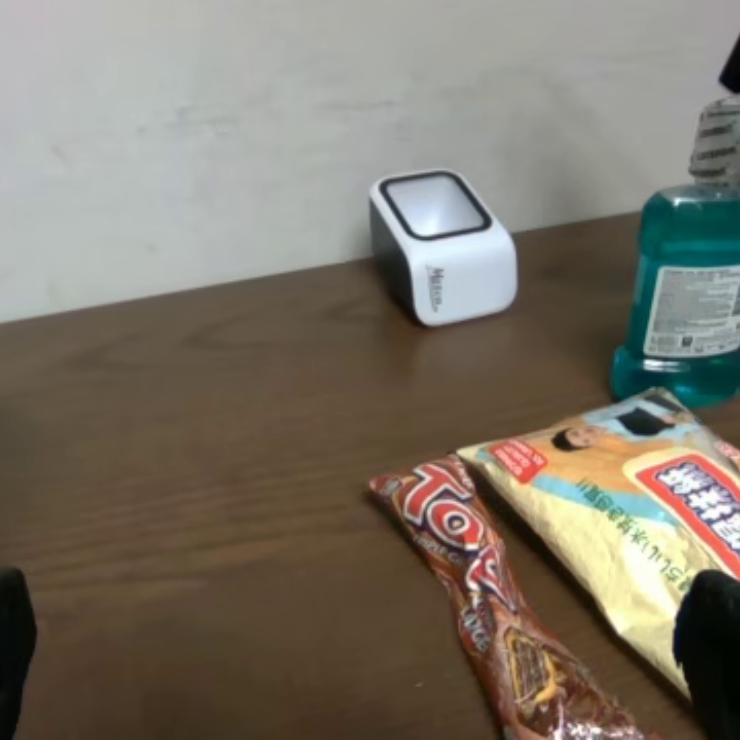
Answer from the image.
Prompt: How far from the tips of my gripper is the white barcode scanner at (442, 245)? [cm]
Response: 42.6 cm

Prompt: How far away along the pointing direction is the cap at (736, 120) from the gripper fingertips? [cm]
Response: 27.8 cm

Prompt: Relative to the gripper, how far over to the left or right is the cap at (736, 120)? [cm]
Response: 19.1 cm right

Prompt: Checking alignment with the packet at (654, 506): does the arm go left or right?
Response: right

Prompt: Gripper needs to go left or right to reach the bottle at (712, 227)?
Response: right

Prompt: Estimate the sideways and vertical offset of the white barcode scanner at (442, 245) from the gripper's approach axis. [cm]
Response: 6.8 cm right and 6.2 cm down

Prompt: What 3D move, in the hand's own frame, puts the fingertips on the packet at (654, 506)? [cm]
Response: 13.0 cm right, 10.4 cm down and 15.8 cm forward

